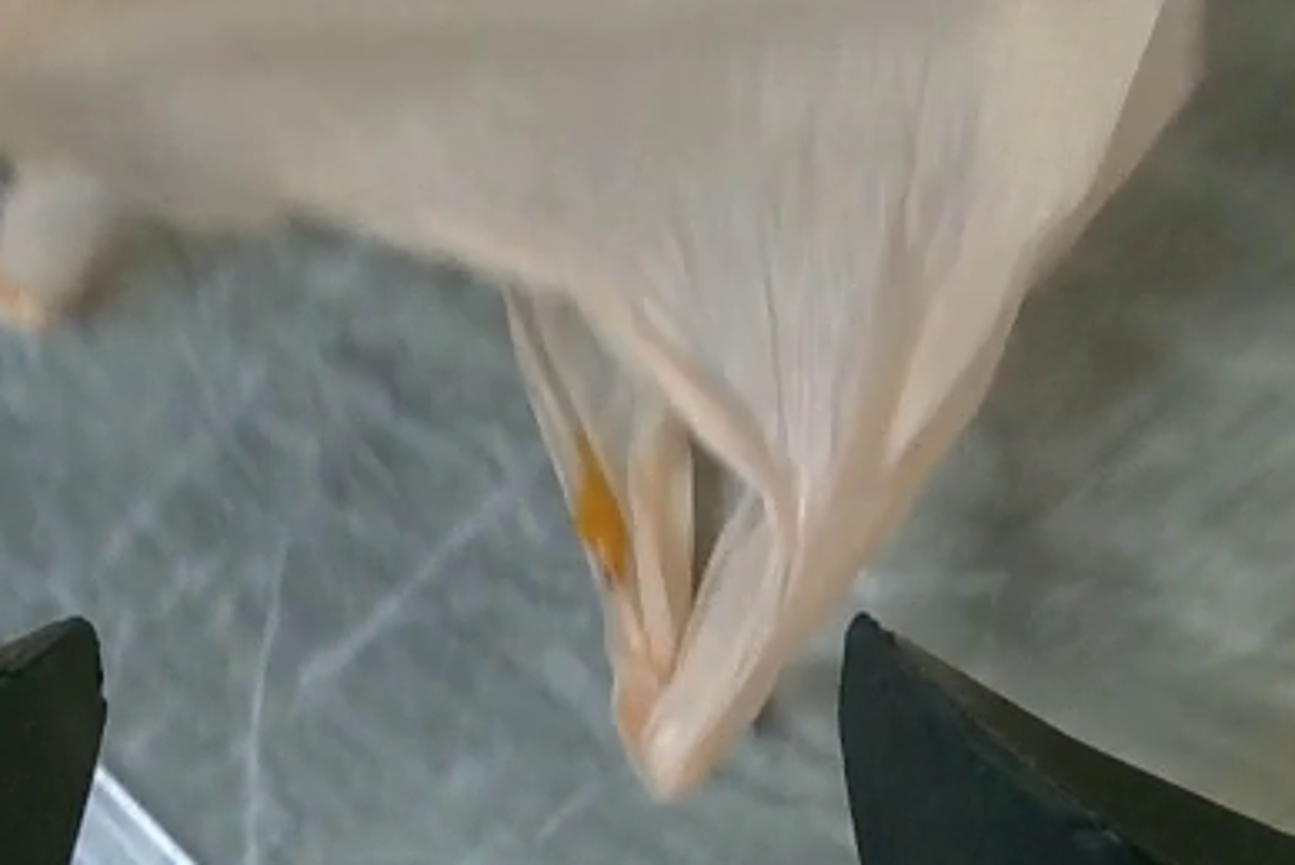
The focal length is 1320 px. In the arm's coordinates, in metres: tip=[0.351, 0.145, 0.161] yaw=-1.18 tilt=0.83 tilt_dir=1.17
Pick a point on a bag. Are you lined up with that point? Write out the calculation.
Bag: pixel (745, 28)
Going straight down, the gripper lands at: (948, 395)
Offset right in the image ≈ -0.026 m
Offset up in the image ≈ 0.068 m
Image right, in the arm's axes = (cos(yaw), sin(yaw)) = (cos(-1.18), sin(-1.18)) = (0.381, -0.925)
Image up, in the arm's axes = (-sin(yaw), cos(yaw)) = (0.925, 0.381)
Move = offset right × image right + offset up × image up = -0.026 × (0.381, -0.925) + 0.068 × (0.925, 0.381) = (0.053, 0.050) m
Target = tip + move = (0.351, 0.145) + (0.053, 0.050) = (0.404, 0.195) m
Distance to move = √(0.053² + 0.050²) = 0.073 m
Lined up (within 0.02 m)? 0.073 ≥ 0.02, so no
